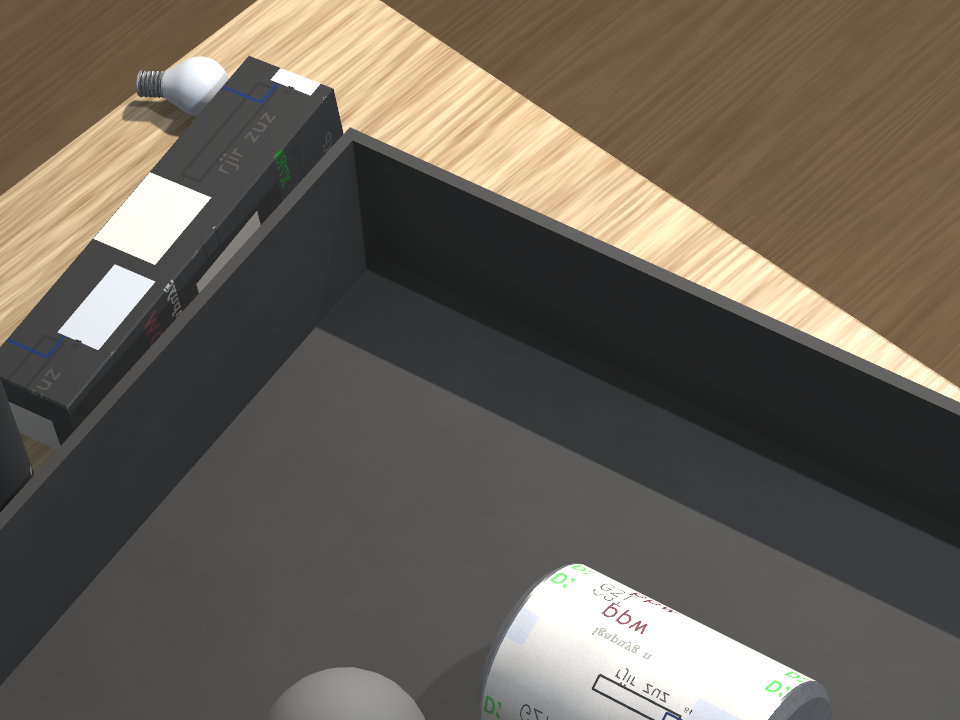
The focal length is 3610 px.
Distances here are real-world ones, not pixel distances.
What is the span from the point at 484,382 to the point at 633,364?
0.061 m

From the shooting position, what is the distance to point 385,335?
4.848 feet

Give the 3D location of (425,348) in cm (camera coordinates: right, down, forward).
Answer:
(-2.2, -0.5, 147.1)

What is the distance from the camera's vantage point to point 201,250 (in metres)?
1.476

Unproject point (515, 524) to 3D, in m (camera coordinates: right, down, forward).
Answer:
(0.014, 0.064, 1.410)

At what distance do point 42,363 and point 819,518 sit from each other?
12.46 inches

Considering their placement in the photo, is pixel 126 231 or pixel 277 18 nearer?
pixel 126 231

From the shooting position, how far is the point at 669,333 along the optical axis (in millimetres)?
1409

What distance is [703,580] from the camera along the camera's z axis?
4.534ft

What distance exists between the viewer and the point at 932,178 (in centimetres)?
234.0

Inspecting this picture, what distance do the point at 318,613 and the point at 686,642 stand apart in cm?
17.8

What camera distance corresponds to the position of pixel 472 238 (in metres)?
1.448

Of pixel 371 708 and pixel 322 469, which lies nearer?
pixel 371 708

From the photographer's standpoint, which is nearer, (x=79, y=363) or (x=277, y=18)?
(x=79, y=363)

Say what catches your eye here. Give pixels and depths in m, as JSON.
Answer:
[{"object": "bulb", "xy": [184, 83], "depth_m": 1.554}]

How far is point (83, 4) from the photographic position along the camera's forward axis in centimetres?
253.6

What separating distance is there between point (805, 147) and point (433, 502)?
997 millimetres

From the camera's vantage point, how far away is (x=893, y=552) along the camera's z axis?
1.380m
